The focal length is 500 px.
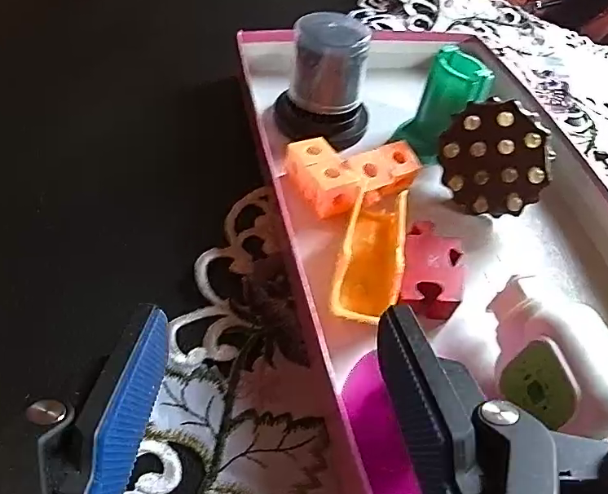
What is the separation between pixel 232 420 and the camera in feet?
0.598

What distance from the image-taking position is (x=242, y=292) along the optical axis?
22.1cm

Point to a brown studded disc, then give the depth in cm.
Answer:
(500,155), 24.4 cm

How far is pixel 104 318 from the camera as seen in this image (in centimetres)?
20.2

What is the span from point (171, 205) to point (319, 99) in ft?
0.321

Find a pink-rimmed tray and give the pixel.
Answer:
(406, 53)

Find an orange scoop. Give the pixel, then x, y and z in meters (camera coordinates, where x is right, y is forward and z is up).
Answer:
[369, 265], at (0.029, 0.219, -0.008)

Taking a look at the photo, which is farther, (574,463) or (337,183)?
(337,183)

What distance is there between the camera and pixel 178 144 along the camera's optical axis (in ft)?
0.903

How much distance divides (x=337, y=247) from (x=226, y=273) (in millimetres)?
54

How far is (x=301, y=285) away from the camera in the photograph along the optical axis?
190 millimetres

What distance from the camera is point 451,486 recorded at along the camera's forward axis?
0.229 ft

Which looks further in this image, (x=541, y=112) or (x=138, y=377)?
(x=541, y=112)

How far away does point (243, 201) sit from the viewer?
25.5 centimetres

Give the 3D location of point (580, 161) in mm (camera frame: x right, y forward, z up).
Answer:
(168, 267, 46)

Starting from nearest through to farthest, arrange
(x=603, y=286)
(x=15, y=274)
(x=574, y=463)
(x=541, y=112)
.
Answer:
1. (x=574, y=463)
2. (x=15, y=274)
3. (x=603, y=286)
4. (x=541, y=112)

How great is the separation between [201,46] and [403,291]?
24.6 cm

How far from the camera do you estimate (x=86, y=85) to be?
30.2cm

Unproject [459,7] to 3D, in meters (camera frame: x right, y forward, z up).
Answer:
(0.148, 0.411, 0.217)

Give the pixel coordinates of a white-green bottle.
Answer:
(561, 363)

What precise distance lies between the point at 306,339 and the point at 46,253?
129 mm
